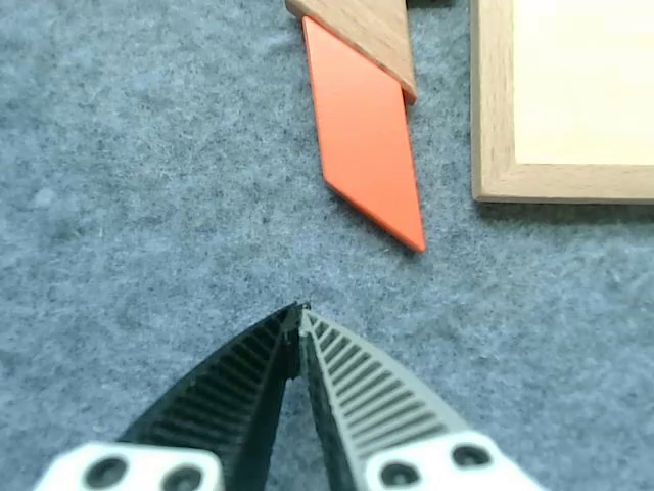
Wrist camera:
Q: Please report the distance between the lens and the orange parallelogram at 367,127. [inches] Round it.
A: About 5 inches
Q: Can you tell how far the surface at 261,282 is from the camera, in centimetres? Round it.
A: About 13 centimetres
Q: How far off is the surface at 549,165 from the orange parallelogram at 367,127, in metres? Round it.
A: About 0.05 metres
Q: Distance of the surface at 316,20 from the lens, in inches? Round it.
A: About 5 inches
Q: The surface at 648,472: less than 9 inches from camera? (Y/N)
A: Y
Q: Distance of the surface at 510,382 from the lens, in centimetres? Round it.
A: About 13 centimetres
